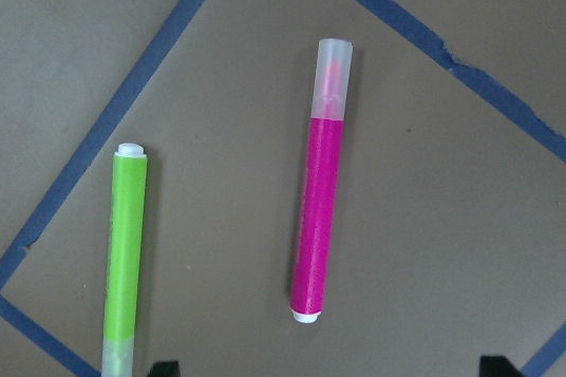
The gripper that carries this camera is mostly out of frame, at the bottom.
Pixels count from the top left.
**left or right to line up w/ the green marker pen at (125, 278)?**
left

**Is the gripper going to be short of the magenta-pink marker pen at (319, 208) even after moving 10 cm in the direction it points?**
no

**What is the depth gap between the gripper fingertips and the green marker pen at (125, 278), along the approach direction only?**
approx. 7.9 cm

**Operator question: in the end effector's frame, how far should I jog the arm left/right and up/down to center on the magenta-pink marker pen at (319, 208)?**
right: 0.1 cm, up: 4.4 cm

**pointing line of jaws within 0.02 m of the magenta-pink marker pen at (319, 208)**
no

